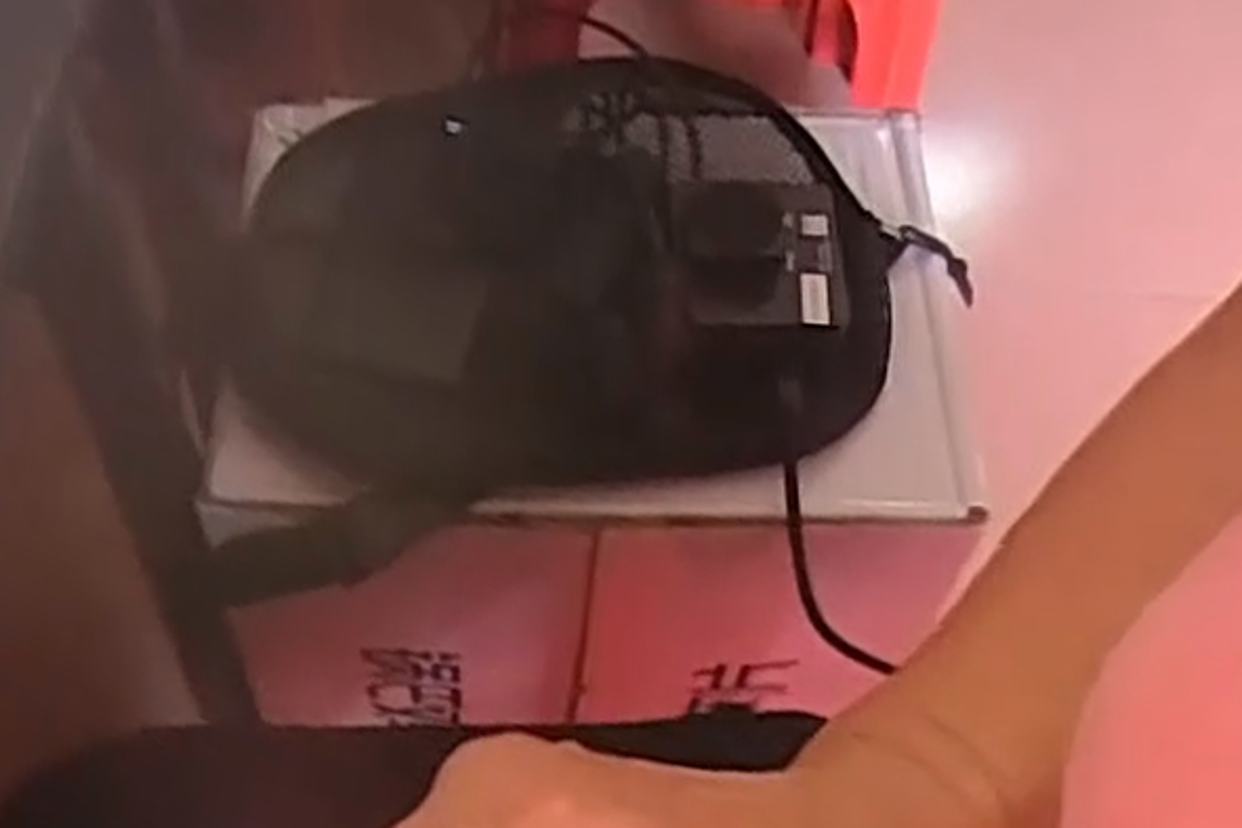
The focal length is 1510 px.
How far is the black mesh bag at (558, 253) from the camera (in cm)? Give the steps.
Opposite edges: (234, 361), (972, 290)
Real size ≈ 31.7 cm
Apparent size = √((972 − 234)² + (361 − 290)²) = 741 px
Depth = focal length × real size ÷ apparent size = 1510 × 31.7 ÷ 741 = 64.6 cm
